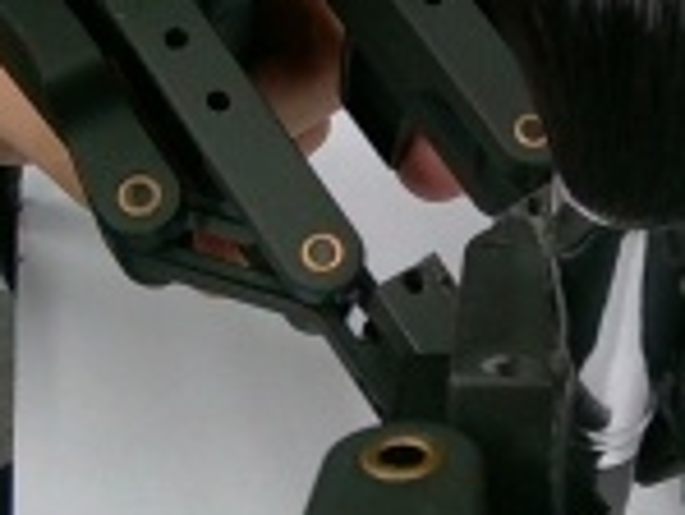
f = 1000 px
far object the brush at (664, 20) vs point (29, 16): Point (29, 16)
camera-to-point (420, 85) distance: 0.148 meters
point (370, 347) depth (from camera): 0.129 meters
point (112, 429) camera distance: 0.290 meters
